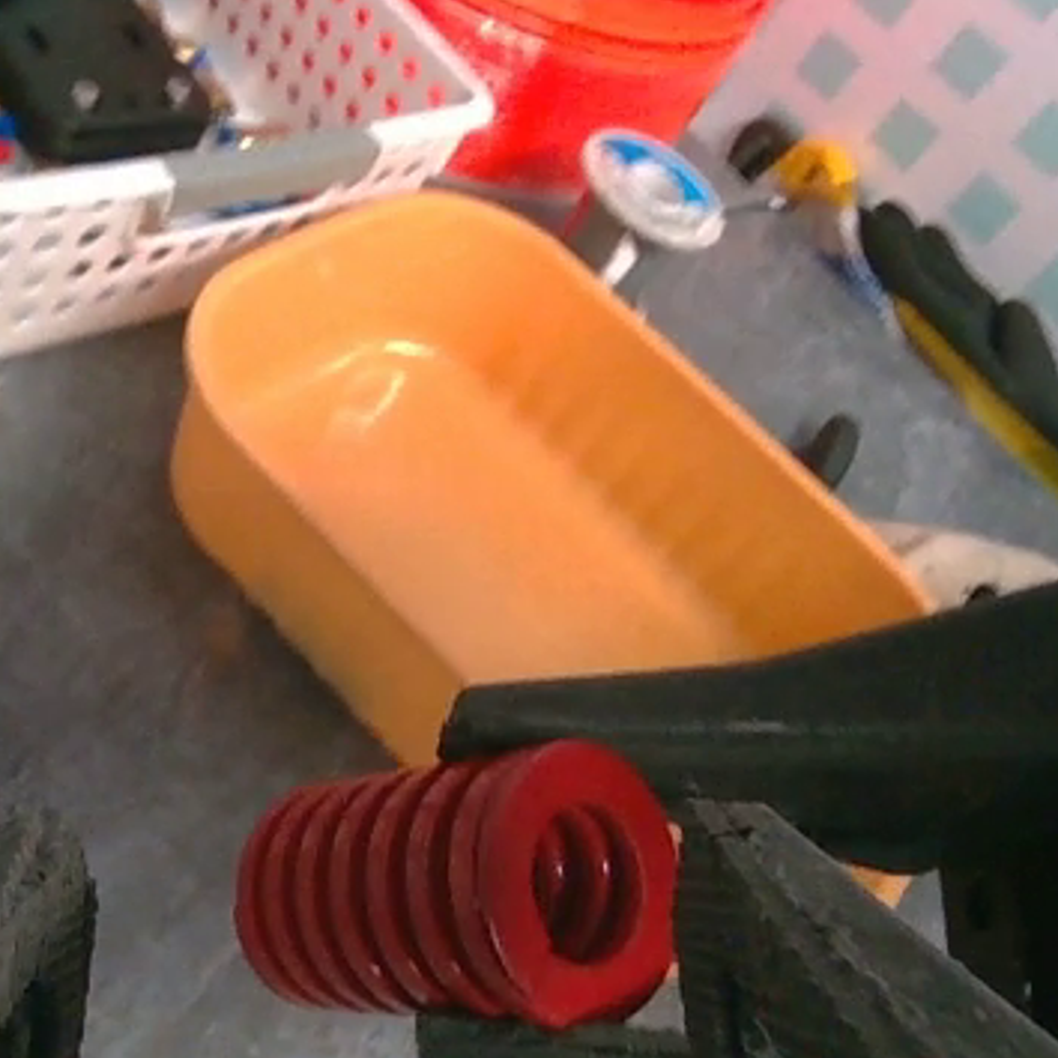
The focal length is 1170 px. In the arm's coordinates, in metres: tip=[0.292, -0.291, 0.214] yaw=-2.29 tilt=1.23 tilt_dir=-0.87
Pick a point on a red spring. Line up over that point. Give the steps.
Red spring: pixel (497, 889)
Where the gripper would land: below the image
Error right in the image ≈ 0.013 m
Error up in the image ≈ 0.009 m
Image right, in the arm's axes = (cos(yaw), sin(yaw)) = (cos(-2.29), sin(-2.29)) = (-0.659, -0.752)
Image up, in the arm's axes = (-sin(yaw), cos(yaw)) = (0.752, -0.659)
Move = error right × image right + error up × image up = 0.013 × (-0.659, -0.752) + 0.009 × (0.752, -0.659) = (-0.002, -0.016) m
Target = tip + move = (0.292, -0.291) + (-0.002, -0.016) = (0.290, -0.307) m
Distance to move = √((-0.002)² + (-0.016)²) = 0.016 m
Lined up already (within 0.02 m)? 0.016 < 0.02, so yes
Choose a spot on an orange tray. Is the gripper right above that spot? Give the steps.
Orange tray: pixel (449, 461)
Where the gripper would land: below the image
Error right in the image ≈ 0.089 m
Error up in the image ≈ 0.256 m
Image right, in the arm's axes = (cos(yaw), sin(yaw)) = (cos(-2.29), sin(-2.29)) = (-0.659, -0.752)
Image up, in the arm's axes = (-sin(yaw), cos(yaw)) = (0.752, -0.659)
Move = error right × image right + error up × image up = 0.089 × (-0.659, -0.752) + 0.256 × (0.752, -0.659) = (0.134, -0.236) m
Target = tip + move = (0.292, -0.291) + (0.134, -0.236) = (0.426, -0.527) m
Distance to move = √(0.134² + (-0.236)²) = 0.271 m
Lined up (within 0.02 m)? 0.271 ≥ 0.02, so no
